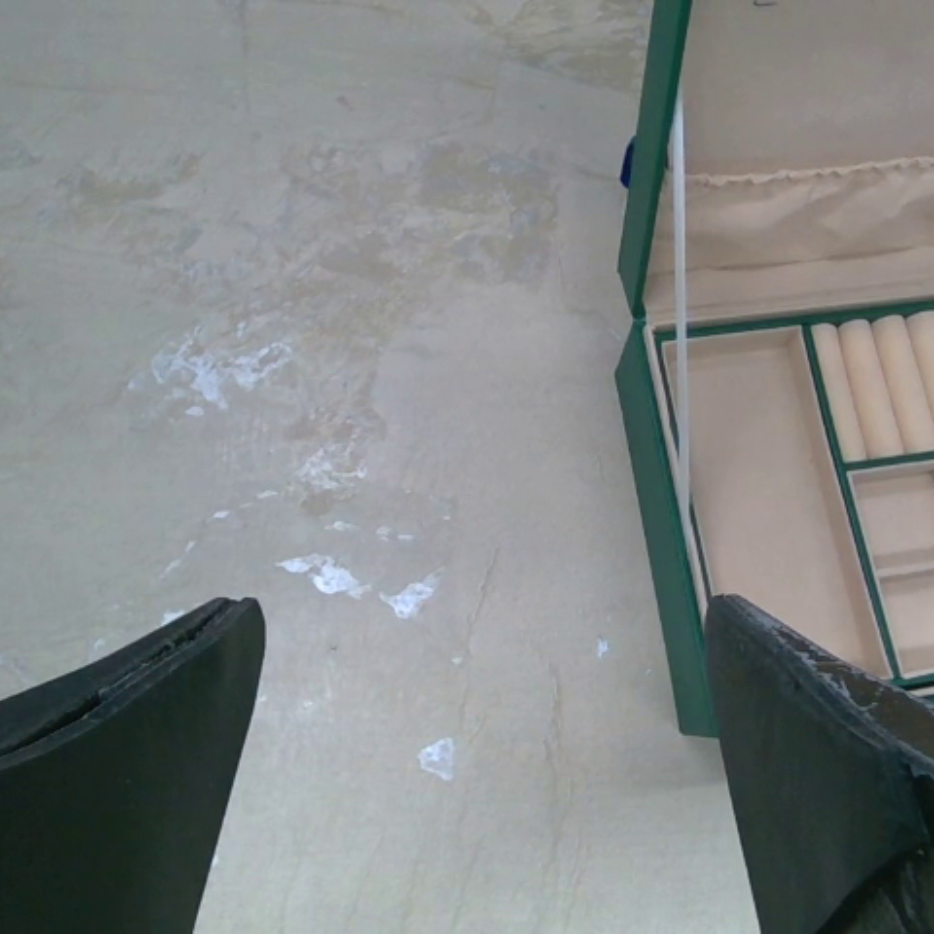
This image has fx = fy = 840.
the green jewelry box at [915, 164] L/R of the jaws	right
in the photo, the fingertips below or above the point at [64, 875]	above
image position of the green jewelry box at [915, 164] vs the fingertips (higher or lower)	higher
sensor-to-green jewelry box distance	32.1 cm
